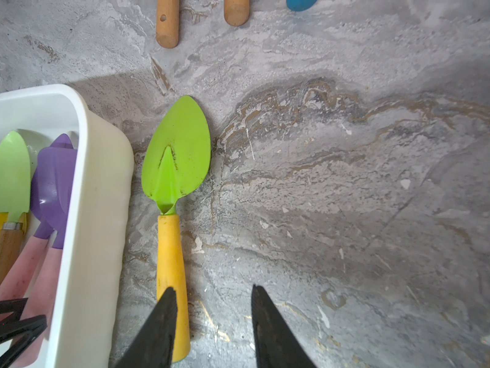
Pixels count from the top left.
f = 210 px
What forward advance puts the fingertips level with the yellow handle at 171,261? Use a full sentence. -> Depth-wise, along the approach, the yellow handle at 171,261 lies in front of the fingers by 5.3 cm.
What forward advance puts the fingertips level with the white storage box at 93,190? Use a full sentence. -> Depth-wise, along the approach, the white storage box at 93,190 lies in front of the fingers by 7.0 cm.
Shift needed to aim at the white storage box at 93,190, excluding any forward motion? Use a full sentence. -> Aiming the tool tip at the white storage box at 93,190 without moving forward requires 9.2 cm left and 1.4 cm up.
The yellow handle at 171,261 is to the right of the end effector, true? -> no
